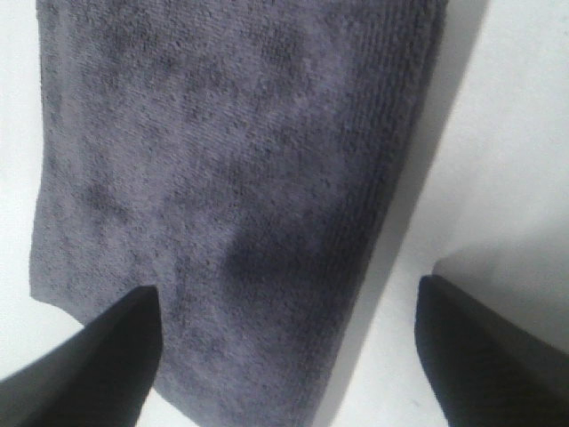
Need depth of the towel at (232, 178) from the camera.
13 cm.

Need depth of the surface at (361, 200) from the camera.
11 cm.

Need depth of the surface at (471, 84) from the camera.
10 cm.

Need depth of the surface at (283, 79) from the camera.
12 cm.

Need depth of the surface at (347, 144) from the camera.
11 cm.

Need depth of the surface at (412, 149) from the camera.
11 cm.

